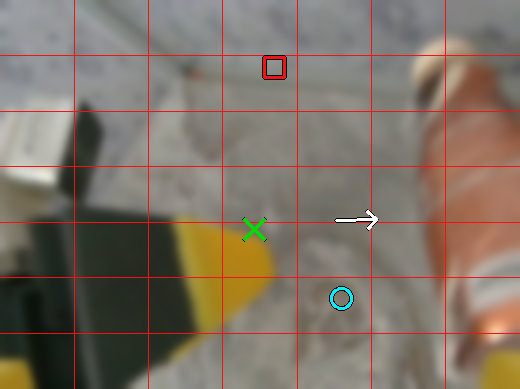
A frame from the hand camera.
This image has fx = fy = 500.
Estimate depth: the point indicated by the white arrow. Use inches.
10.5
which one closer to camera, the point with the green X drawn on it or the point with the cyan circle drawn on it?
point with the cyan circle drawn on it
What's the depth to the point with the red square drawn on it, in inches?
18.4
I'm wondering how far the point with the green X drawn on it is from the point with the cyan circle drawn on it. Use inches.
4.0
